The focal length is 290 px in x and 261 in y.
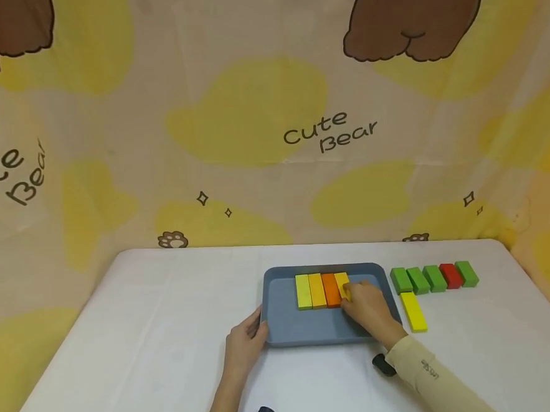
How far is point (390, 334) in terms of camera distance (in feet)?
1.515

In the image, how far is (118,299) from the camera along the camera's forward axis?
674mm

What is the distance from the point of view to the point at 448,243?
0.733 m

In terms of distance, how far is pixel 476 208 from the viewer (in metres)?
0.696

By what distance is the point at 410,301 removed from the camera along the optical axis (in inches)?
23.82

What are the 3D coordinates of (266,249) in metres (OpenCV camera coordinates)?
(-0.022, 0.126, 0.778)

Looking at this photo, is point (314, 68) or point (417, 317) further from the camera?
point (417, 317)

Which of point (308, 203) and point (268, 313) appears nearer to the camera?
point (268, 313)

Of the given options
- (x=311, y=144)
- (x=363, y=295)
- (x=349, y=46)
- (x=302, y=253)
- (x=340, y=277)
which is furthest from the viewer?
(x=302, y=253)

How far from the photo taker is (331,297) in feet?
2.024

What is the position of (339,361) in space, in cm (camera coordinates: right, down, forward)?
(11.8, 31.6, 52.5)

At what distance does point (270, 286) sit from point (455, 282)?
1.376ft

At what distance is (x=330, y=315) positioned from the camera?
601mm

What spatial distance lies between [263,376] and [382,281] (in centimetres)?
32.1

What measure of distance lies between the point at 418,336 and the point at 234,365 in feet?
1.144

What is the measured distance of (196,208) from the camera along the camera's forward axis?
70.9cm

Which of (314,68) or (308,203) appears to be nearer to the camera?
(314,68)

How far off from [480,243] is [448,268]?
0.557 feet

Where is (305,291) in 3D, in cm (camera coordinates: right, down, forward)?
(6.6, 20.9, 64.2)

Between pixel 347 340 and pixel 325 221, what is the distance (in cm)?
29.5

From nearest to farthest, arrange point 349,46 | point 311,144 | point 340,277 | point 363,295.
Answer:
point 349,46
point 363,295
point 311,144
point 340,277

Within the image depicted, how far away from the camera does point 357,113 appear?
545 millimetres

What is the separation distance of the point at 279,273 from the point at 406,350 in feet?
1.069
